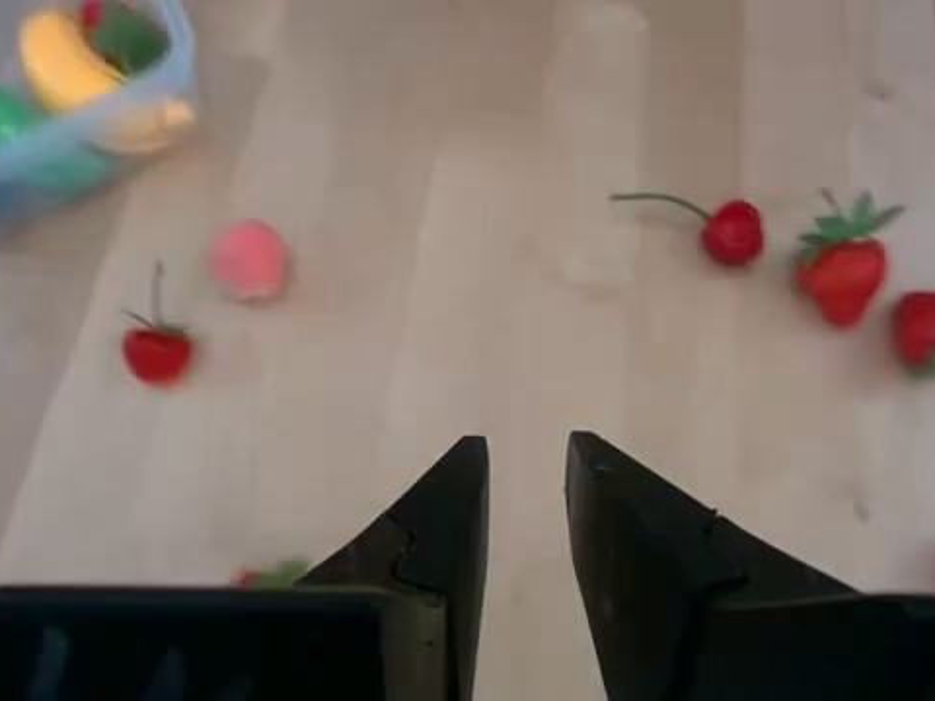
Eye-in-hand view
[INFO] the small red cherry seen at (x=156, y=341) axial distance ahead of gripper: 0.141 m
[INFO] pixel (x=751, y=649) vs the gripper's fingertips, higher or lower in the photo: Lower
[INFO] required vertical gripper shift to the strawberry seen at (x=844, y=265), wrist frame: Up: 0.006 m
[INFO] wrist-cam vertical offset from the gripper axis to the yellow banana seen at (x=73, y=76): Up: 0.078 m
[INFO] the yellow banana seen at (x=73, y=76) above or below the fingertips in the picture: Above
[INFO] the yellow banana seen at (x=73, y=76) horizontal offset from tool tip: Left: 0.178 m
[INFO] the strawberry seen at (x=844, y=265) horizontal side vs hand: Right
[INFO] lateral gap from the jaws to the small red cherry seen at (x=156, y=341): Left: 0.129 m
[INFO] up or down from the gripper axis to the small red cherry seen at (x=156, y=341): Down
